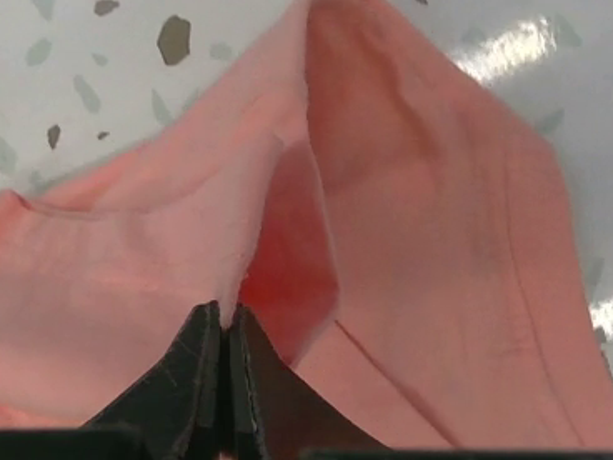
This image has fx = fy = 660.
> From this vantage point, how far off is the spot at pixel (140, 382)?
9.5 centimeters
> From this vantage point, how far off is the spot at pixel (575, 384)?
24.1 centimeters
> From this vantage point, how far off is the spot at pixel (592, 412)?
24.1 centimeters
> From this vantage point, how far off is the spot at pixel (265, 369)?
10.3 centimeters
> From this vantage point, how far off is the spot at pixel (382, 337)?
24.8 centimeters
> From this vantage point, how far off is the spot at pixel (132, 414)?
8.3 centimeters
